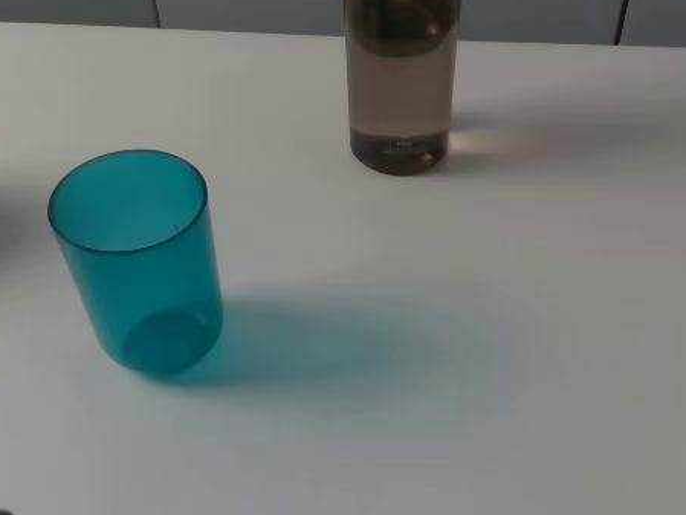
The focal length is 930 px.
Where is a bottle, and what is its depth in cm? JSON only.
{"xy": [404, 52], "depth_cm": 51.2}
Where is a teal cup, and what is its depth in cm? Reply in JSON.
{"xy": [141, 259], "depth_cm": 39.4}
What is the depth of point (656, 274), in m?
0.52
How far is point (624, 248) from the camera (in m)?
0.53
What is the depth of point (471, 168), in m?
0.58
